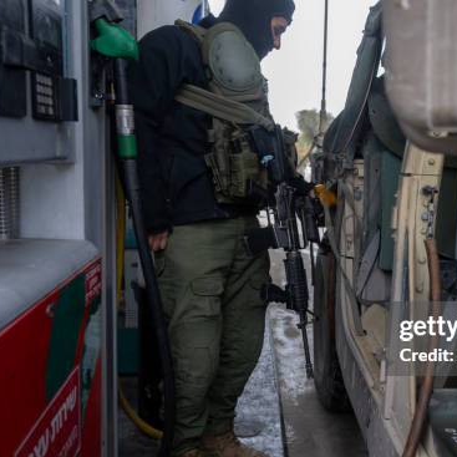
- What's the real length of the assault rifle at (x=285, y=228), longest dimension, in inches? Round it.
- Estimated 33 inches.
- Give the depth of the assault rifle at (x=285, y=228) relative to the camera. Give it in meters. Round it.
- It's about 3.14 meters away.
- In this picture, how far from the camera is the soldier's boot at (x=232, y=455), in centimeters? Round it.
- Looks like 329 centimeters.
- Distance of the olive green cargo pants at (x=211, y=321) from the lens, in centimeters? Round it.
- 303 centimeters from the camera.
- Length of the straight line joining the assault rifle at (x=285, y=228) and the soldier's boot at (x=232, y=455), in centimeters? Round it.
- 83 centimeters
